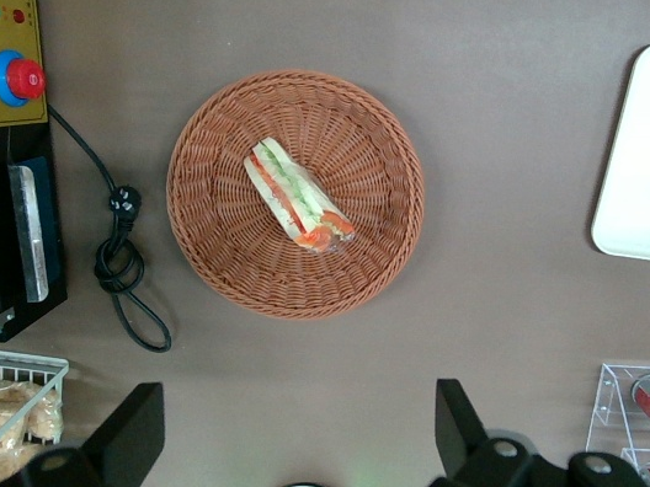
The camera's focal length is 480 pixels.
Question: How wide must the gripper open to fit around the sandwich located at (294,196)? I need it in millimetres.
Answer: 55 millimetres

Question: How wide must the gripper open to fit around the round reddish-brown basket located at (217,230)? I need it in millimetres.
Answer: 292 millimetres

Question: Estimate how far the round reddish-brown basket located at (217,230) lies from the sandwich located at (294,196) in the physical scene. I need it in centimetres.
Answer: 15.1 centimetres

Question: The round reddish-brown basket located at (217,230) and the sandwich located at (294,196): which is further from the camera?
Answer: the round reddish-brown basket

